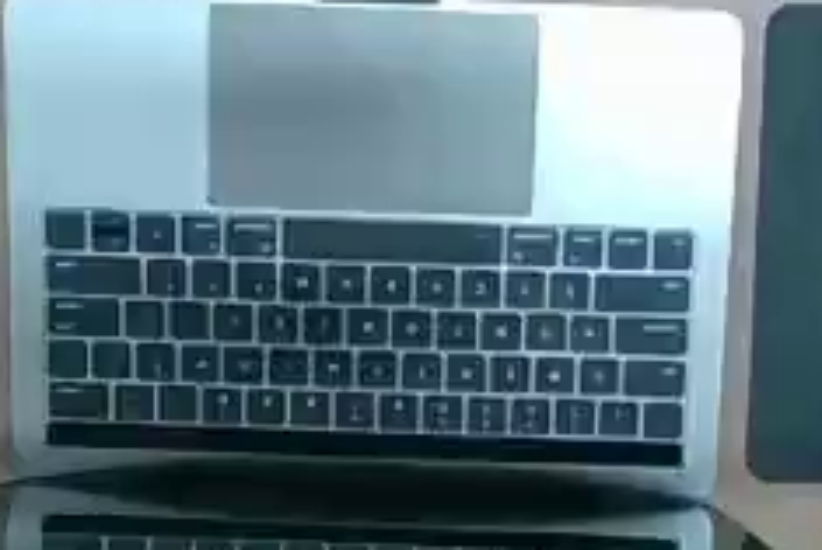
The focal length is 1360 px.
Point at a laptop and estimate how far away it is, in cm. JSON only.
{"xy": [386, 257], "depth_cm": 57.5}
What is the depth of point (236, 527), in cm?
46.4
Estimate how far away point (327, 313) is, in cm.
57.9
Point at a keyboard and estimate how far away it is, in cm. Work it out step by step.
Position in the image: (393, 341)
Edges: (46, 327), (686, 349)
Size in the image = sqrt((686 - 46)^2 + (349 - 327)^2) = 640 px
Physical size: about 27.5 cm
Distance from the camera = focal length * physical size / size in the image = 1360 * 27.5 / 640 = 58.4 cm
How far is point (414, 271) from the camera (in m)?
0.576
